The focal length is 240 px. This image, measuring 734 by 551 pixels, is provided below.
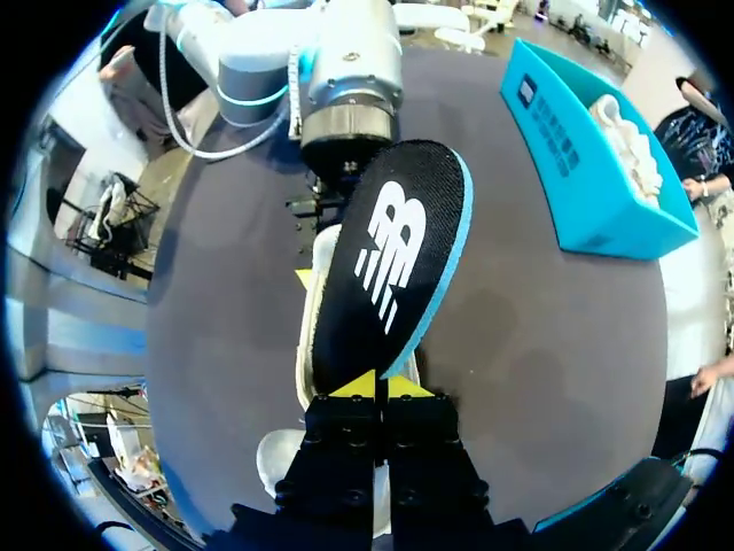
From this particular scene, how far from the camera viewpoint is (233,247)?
277 mm

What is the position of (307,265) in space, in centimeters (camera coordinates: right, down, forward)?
(-6.7, -1.5, 20.8)

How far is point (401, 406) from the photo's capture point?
0.264 ft

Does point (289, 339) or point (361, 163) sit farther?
point (289, 339)

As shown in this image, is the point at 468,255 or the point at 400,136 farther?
the point at 400,136

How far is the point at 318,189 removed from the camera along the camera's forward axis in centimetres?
20.1

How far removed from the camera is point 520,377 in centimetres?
22.3

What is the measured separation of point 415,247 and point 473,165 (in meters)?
0.271

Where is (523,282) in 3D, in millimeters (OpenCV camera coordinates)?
(163, 1, 248)

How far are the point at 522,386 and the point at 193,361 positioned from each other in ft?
1.369

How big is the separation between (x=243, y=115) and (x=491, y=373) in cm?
43.1

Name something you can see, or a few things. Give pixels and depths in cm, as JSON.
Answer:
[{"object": "insole", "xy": [397, 260], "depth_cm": 9.6}]

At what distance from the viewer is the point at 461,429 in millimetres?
214

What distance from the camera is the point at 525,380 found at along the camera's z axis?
0.221 meters

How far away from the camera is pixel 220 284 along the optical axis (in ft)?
0.873

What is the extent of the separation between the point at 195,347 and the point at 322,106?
0.329 m

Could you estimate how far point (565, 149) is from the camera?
20.5cm

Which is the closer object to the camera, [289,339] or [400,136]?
[289,339]
